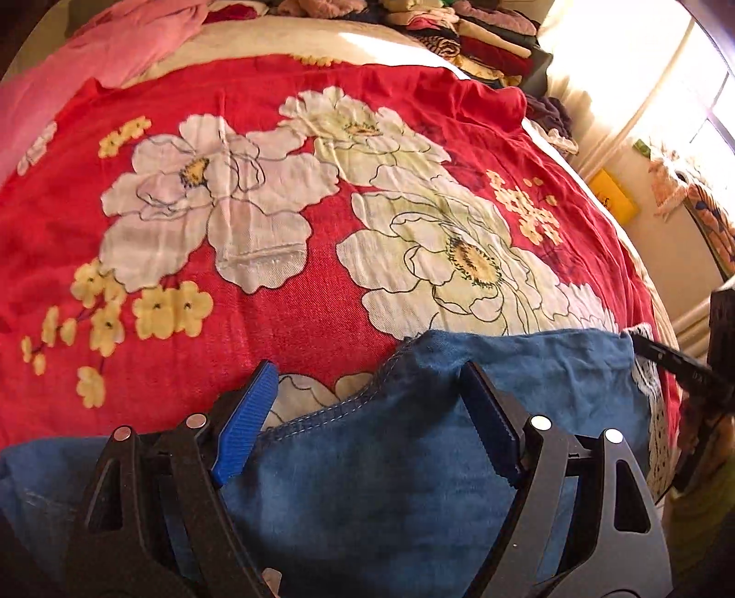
What distance is the blue pants located at <391, 460> from the camera at? Answer: 92 mm from the camera.
From the camera, how far is the red flowered bedspread located at <322, 299>? Answer: Close to 133 mm.
dist point <218, 232> to the red flowered bedspread located at <322, 299>? Answer: My estimate is 68 mm.
what is the distance from camera to point <521, 119> minus the distance to point <439, 451> Answer: Estimated 252 mm.
How far away does point <580, 143> sit from the point where this was shot? Answer: It's roughly 1070 mm from the lens.
